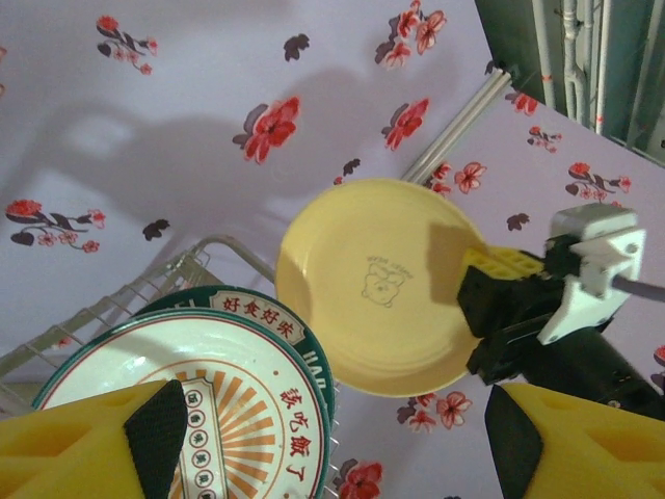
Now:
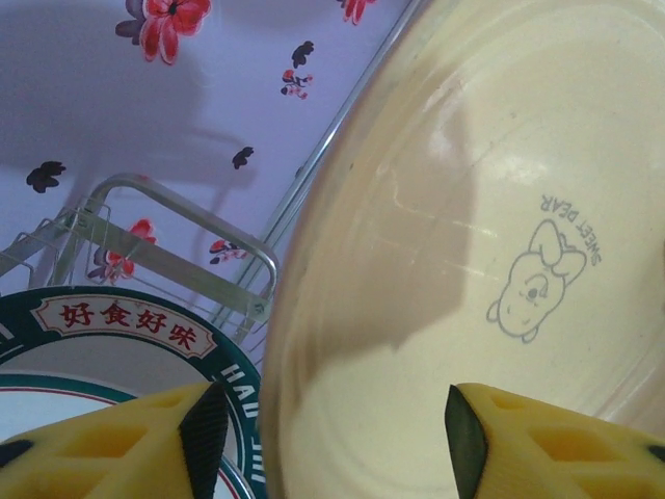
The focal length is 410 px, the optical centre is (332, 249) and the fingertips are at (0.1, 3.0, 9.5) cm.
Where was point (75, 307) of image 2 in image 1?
[232, 299]
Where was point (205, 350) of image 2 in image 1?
[296, 340]
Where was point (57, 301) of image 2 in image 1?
[224, 294]
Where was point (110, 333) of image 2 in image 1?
[245, 319]
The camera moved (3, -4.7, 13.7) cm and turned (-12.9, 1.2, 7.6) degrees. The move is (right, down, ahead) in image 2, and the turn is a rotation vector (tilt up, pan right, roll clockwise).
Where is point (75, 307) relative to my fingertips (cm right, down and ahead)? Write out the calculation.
In image 1: (232, 299)
Lens distortion: small
Corrected for the turn = (232, 299) rotated by (12.9, -1.2, -7.6) degrees = (225, 220)
Parallax in x = 225 - 75 = 150 px
Pixels from centre = 225 - 332 = -107 px
Depth = (focal length × move right - pixels from centre × move ahead) / parallax = (410 × 3 - (-107) × 13.7) / 150 = (1230 - (-1465.9)) / 150 = 2695.9 / 150 = 18.0 cm
Right of the camera = (x - centre x) × depth / focal length = (75 - 332) × 18.0 / 410 = -11.3 cm
Down from the camera = (y - centre y) × depth / focal length = (307 - 249) × 18.0 / 410 = 2.5 cm
From the fingertips = (right, down, depth) - fingertips = (-11.3, 2.5, 18.0) - (0.1, 3.0, 9.5) = (-11.4, -0.5, 8.5) cm
Is that point where the fingertips would close? no
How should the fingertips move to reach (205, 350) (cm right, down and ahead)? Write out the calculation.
In image 1: (296, 340)
Lens distortion: small
Corrected for the turn = (296, 340) rotated by (12.9, -1.2, -7.6) degrees = (294, 251)
Parallax in y = 251 - 350 = -99 px
Pixels from centre = 251 - 249 = 2 px
Depth = (focal length × move down - pixels from centre × move ahead) / parallax = (410 × (-4.7) - 2 × 13.7) / (-99) = (-1927 - 27.4) / (-99) = -1954.4 / (-99) = 19.7 cm
Right of the camera = (x - centre x) × depth / focal length = (205 - 332) × 19.7 / 410 = -6.1 cm
Down from the camera = (y - centre y) × depth / focal length = (350 - 249) × 19.7 / 410 = 4.9 cm
From the fingertips = (right, down, depth) - fingertips = (-6.1, 4.9, 19.7) - (0.1, 3.0, 9.5) = (-6.2, 1.9, 10.2) cm
Is that point where the fingertips would close? no
